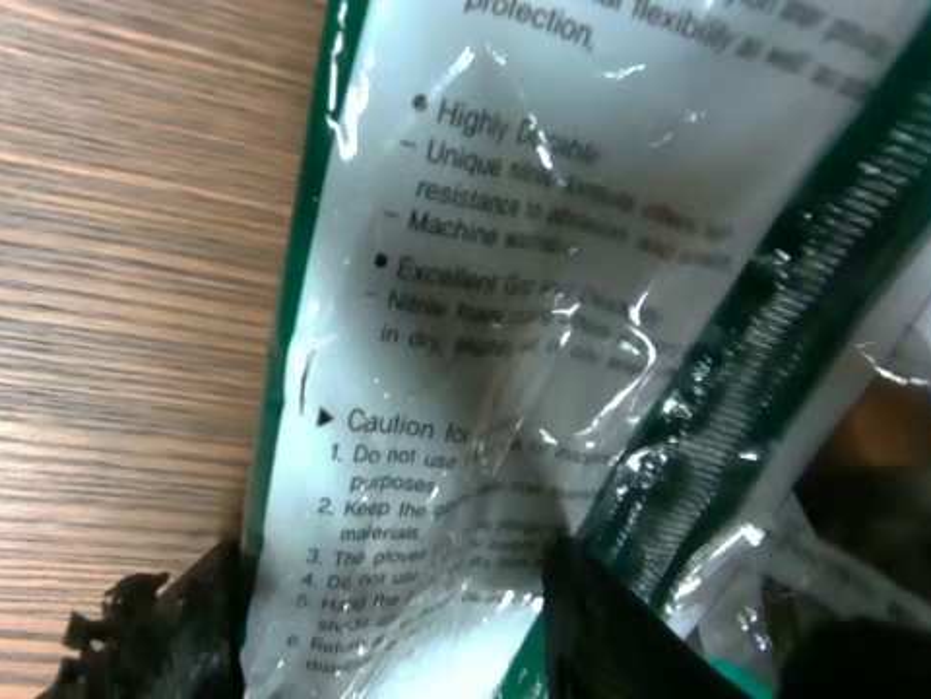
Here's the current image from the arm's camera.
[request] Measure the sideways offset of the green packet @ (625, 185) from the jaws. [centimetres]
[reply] 2.7 cm to the right.
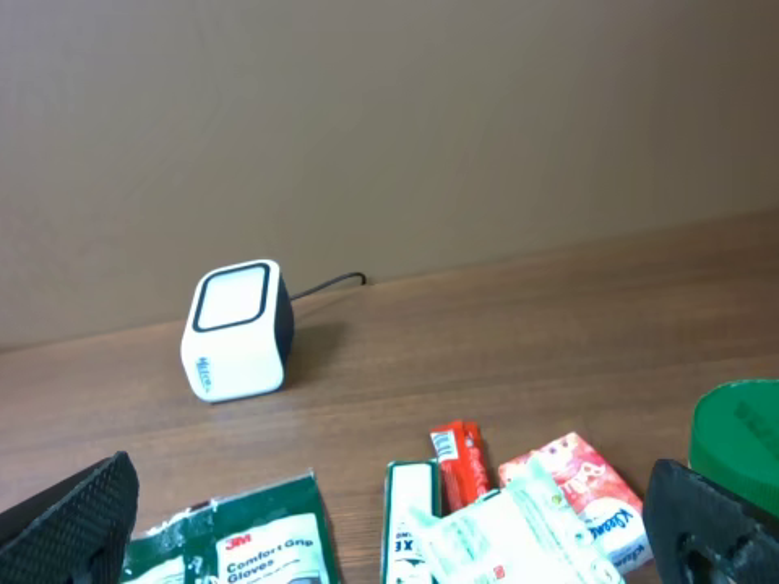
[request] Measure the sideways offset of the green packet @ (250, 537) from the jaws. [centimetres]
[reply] 8.5 cm to the left.
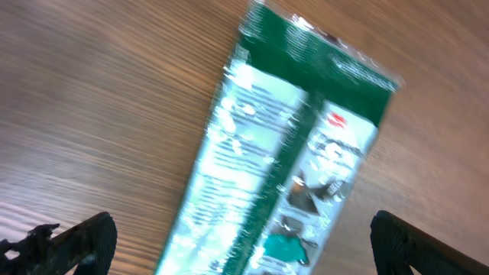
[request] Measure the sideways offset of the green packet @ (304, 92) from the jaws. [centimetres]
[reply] 4.3 cm to the right.
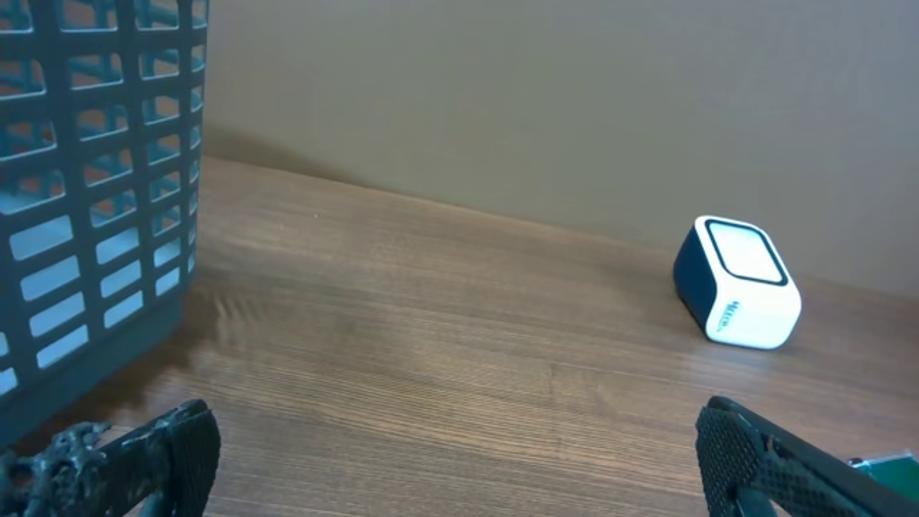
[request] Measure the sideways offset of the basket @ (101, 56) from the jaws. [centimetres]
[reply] 16.3 cm to the left.
